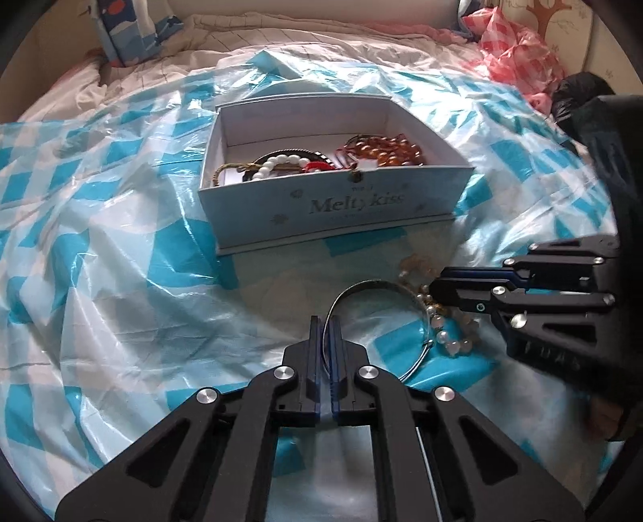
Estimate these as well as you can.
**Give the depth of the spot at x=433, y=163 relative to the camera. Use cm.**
~18.1 centimetres

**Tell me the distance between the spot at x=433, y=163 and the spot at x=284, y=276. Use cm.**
~15.3 centimetres

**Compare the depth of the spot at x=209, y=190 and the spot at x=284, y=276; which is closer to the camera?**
the spot at x=209, y=190

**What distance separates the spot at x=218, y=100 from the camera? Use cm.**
~29.0 centimetres

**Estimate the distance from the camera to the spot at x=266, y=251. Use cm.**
~14.7 centimetres

